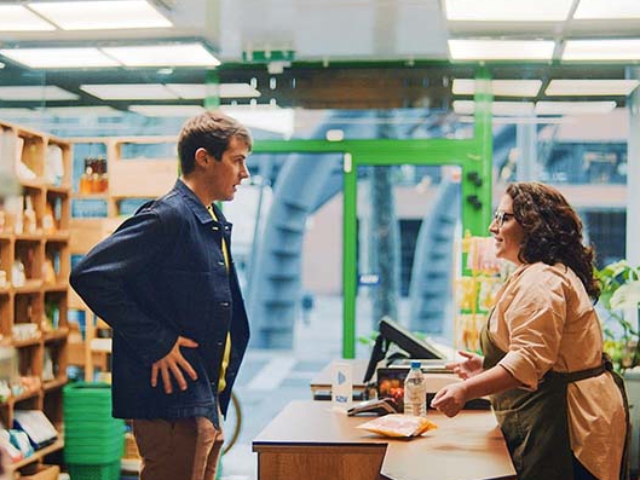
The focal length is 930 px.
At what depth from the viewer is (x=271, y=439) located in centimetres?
297

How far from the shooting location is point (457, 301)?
6523 mm

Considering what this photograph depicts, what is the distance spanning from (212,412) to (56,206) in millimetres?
4038

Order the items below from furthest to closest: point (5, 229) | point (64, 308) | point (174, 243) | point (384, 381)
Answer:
point (64, 308) → point (5, 229) → point (384, 381) → point (174, 243)

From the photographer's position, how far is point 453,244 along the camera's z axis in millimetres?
6920

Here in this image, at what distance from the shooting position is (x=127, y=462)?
6478 mm

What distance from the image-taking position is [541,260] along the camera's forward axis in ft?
10.5

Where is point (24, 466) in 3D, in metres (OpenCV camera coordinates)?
(-1.84, 1.41, 5.71)

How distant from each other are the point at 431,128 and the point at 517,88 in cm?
70

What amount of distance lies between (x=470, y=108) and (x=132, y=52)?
251cm

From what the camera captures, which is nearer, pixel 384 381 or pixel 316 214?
pixel 384 381

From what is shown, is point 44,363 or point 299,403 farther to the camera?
point 44,363

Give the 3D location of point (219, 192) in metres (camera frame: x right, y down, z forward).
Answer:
(-0.32, -0.15, 2.97)

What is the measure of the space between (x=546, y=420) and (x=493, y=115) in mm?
4165

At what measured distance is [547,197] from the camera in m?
3.25

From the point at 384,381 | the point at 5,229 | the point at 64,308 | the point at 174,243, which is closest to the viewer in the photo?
the point at 174,243

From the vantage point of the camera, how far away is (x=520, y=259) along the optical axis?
3.27 metres

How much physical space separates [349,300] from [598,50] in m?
2.52

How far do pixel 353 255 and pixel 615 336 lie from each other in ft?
6.41

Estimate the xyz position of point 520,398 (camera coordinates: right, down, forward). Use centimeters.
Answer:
(68, 54, 317)

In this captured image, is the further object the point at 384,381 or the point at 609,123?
the point at 609,123

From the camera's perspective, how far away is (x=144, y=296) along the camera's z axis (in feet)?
8.93

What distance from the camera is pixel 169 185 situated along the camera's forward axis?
6.49 metres
